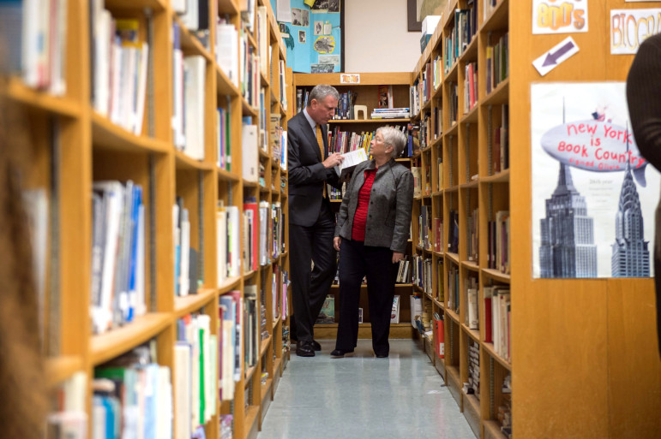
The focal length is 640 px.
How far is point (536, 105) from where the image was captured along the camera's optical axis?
90.7 inches

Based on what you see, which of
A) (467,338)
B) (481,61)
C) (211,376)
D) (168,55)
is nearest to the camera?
(168,55)

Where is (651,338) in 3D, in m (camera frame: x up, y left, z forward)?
(-0.41, -1.11, 2.23)

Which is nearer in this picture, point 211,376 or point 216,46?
point 211,376

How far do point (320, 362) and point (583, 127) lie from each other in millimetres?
2799

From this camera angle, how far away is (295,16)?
6.36 meters

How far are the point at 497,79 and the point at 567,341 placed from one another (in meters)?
1.10

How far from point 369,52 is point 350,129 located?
940 mm

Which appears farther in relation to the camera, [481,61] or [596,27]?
[481,61]

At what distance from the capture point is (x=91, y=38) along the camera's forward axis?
3.43 ft

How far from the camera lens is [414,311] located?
5.34 metres

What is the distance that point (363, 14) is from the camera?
6465mm

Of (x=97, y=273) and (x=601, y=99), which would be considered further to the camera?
(x=601, y=99)

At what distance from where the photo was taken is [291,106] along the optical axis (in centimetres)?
554

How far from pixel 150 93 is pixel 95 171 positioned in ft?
0.71

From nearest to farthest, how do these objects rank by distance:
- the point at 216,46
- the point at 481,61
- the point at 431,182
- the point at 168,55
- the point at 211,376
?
the point at 168,55
the point at 211,376
the point at 216,46
the point at 481,61
the point at 431,182

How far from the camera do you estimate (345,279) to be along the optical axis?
4.59 metres

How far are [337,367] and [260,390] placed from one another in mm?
1360

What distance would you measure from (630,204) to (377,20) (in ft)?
15.4

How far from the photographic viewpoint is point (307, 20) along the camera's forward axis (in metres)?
6.39

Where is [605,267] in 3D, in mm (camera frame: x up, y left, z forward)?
(-168, -965, 2260)

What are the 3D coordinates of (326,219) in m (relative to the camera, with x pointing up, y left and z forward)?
(0.00, 0.03, 4.85)

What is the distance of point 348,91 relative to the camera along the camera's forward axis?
5.96 metres
